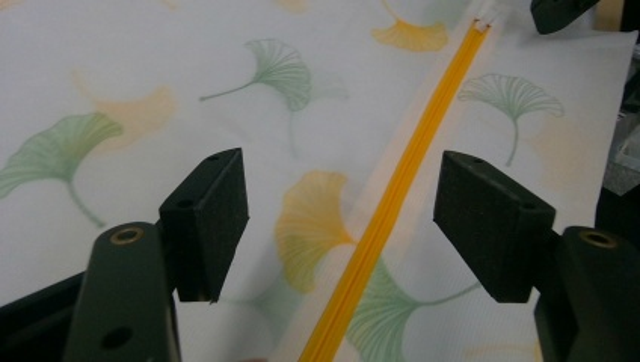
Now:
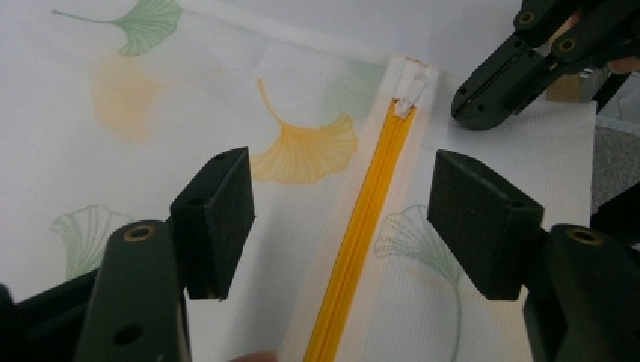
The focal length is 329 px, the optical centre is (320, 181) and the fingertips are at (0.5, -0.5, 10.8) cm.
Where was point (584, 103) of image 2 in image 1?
[625, 33]
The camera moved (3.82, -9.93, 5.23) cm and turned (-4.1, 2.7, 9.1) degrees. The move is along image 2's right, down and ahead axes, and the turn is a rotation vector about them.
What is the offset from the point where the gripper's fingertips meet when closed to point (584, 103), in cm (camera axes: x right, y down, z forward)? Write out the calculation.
Match in image 1: (625, 33)
Lens distortion: small
With the camera's turn undone = (625, 33) rotated by (4.1, -2.7, -9.1) degrees = (580, -35)
Disparity in y = -35 - 103 = -138 px
Pixels from centre = -35 - 181 = -216 px
Depth = (focal length · move down - pixels from centre · move ahead) / disparity = (329 · (-9.93) - (-216) · 5.23) / (-138) = (-3266.97 - (-1129.68)) / (-138) = -2137.29 / (-138) = 15.5 cm
Right of the camera ≈ 12.6 cm
Down from the camera ≈ -3.7 cm
From the fingertips = (right, down, depth) - fingertips = (12.6, -3.7, 15.5) - (0.5, -0.5, 10.8) = (12.1, -3.2, 4.7) cm
If I closed now, would that point be between the fingertips? no
